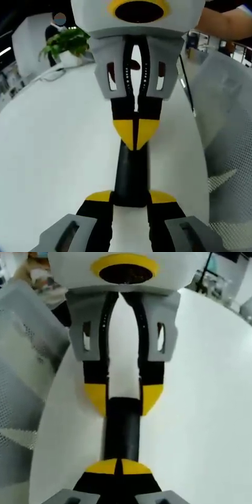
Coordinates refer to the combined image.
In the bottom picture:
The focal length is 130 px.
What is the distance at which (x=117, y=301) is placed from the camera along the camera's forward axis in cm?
29.5

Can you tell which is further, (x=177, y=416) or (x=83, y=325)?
(x=177, y=416)

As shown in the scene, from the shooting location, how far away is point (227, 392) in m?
0.184

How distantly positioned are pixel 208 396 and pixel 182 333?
14.3 cm

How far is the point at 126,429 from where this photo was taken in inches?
5.45

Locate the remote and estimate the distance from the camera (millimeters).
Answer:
[122,429], 138 millimeters

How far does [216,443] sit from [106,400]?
171 mm

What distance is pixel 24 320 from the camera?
0.459ft

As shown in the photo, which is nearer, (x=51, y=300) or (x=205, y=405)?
(x=205, y=405)

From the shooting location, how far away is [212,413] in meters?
0.163

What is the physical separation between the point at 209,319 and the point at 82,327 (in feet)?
1.276

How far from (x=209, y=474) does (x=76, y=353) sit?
227 mm

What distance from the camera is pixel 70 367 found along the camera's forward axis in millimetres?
183

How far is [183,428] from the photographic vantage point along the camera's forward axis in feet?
0.490

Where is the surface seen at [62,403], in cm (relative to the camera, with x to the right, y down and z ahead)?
(-8.4, 3.2, 15.5)

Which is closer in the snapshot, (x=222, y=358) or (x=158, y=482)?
(x=158, y=482)

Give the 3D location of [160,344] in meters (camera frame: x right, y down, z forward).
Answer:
(0.060, -0.061, 0.217)

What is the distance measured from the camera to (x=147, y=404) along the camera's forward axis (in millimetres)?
141
